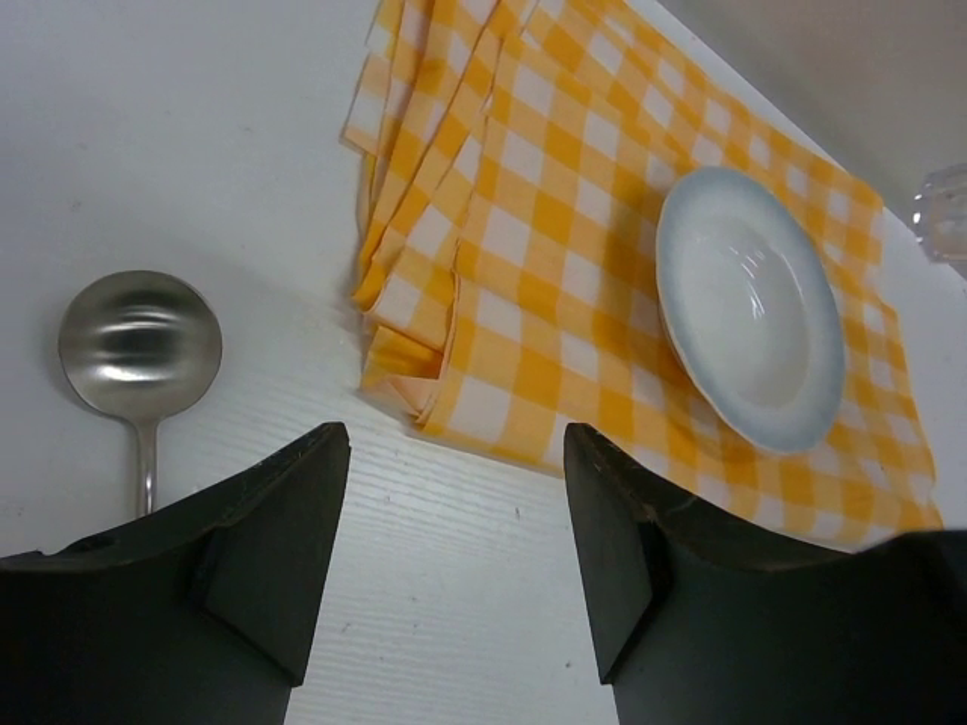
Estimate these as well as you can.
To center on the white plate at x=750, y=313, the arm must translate right.
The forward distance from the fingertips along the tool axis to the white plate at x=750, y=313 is 19.5 cm.
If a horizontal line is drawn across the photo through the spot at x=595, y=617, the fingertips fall above it.
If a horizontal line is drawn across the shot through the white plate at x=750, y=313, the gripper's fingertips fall below it.
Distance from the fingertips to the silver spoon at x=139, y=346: 11.8 cm.
